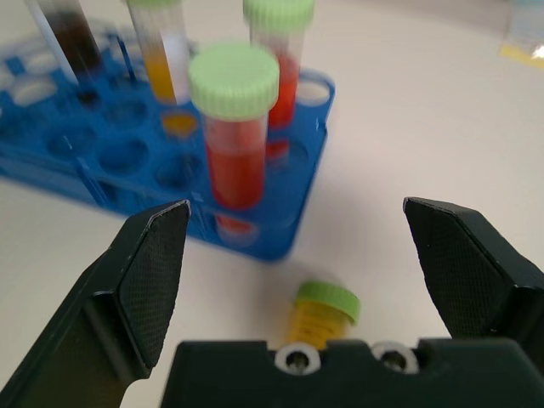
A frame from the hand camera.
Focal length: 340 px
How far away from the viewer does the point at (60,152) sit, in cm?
19.0 centimeters, roughly.
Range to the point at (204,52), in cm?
12.3 centimeters or so.
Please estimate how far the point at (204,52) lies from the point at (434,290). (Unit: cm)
Roughly 11.0 centimeters.
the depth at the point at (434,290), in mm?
I'd estimate 89 millimeters.
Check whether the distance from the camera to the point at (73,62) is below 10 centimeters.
No
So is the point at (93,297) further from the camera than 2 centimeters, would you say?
Yes
